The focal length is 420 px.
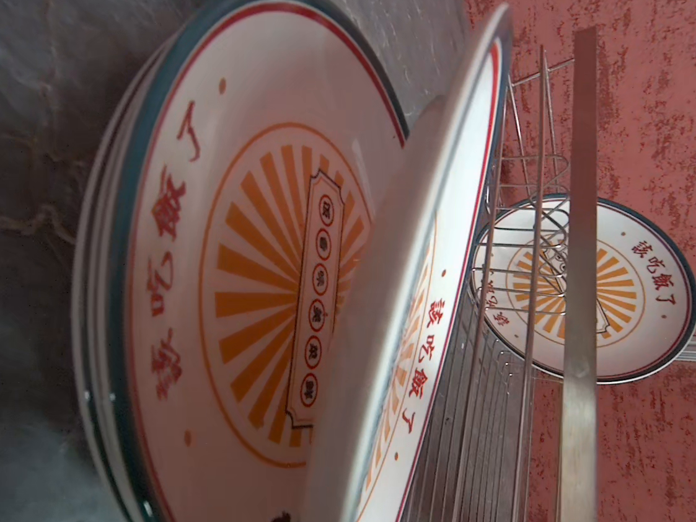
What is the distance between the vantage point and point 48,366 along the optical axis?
3.74 inches

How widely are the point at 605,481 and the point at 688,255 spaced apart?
38.5 centimetres

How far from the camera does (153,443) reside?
86 millimetres

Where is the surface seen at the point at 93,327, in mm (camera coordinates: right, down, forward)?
(-50, 12, 76)

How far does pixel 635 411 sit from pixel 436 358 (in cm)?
80.8

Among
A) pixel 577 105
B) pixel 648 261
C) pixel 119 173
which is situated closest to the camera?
pixel 119 173

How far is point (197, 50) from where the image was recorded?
0.10 metres

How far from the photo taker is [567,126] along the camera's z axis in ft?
1.93

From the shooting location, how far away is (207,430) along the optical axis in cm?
11.1

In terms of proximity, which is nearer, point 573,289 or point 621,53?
point 573,289

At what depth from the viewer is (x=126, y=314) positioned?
0.08m

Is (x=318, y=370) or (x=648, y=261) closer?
(x=318, y=370)

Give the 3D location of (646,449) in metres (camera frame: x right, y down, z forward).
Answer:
(0.521, 0.317, 0.779)

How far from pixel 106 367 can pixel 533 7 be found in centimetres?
55.6

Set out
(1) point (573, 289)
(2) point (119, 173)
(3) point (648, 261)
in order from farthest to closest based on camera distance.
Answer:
(3) point (648, 261)
(1) point (573, 289)
(2) point (119, 173)

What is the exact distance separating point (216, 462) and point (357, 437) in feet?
0.21

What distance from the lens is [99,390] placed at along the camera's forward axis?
0.249 feet

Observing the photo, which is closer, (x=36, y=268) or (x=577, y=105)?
(x=36, y=268)

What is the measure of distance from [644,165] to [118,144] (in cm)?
67.3

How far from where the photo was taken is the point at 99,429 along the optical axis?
78 millimetres

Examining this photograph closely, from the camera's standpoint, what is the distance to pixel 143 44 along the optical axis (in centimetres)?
12.7

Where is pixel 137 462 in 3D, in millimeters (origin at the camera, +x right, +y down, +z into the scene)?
(-44, 40, 80)
